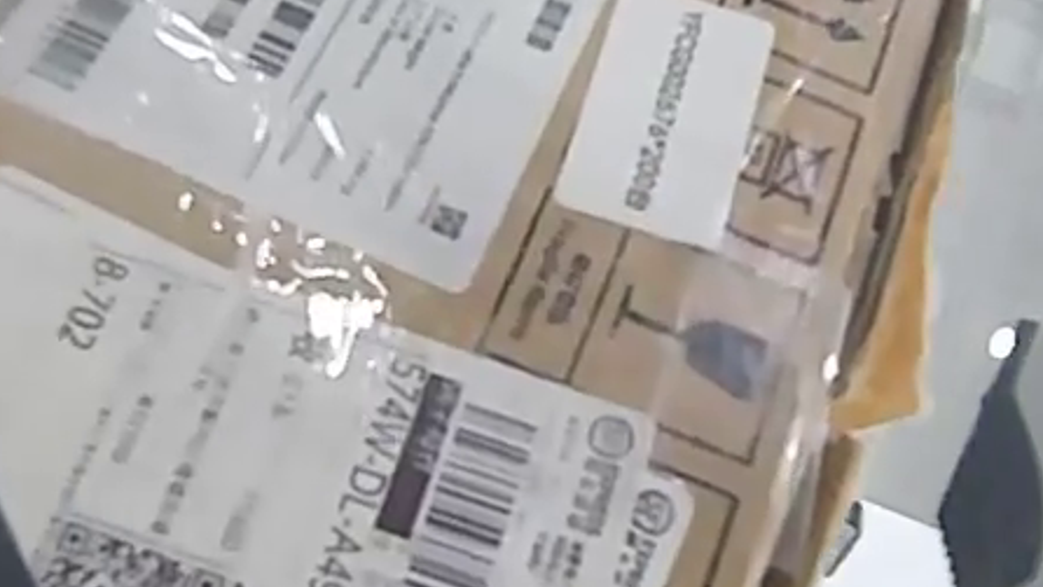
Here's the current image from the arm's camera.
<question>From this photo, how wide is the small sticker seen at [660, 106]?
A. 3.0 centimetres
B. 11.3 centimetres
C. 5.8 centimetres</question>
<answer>A.</answer>
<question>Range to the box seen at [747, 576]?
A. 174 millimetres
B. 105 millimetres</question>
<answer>A.</answer>
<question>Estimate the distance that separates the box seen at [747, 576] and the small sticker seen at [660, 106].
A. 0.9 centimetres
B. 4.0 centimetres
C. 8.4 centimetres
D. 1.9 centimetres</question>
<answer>C.</answer>
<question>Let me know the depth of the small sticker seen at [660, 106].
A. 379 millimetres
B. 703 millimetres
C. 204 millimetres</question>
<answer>C.</answer>
